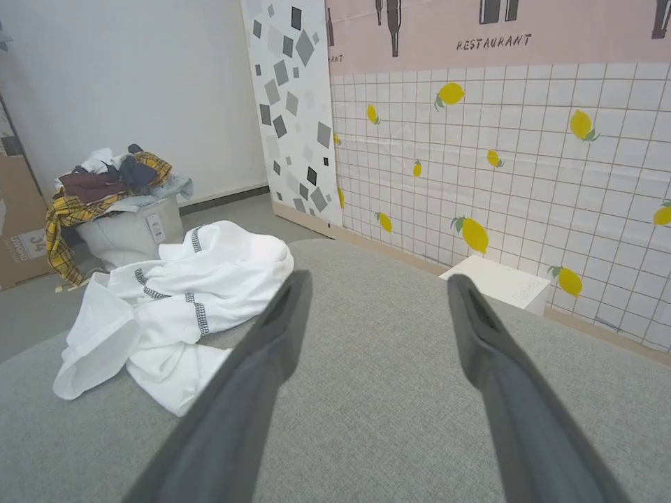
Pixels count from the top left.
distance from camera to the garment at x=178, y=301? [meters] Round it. 0.36
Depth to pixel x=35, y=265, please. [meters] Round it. 1.42
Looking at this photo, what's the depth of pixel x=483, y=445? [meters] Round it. 0.23
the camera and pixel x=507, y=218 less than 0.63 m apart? no
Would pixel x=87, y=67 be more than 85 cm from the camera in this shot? yes
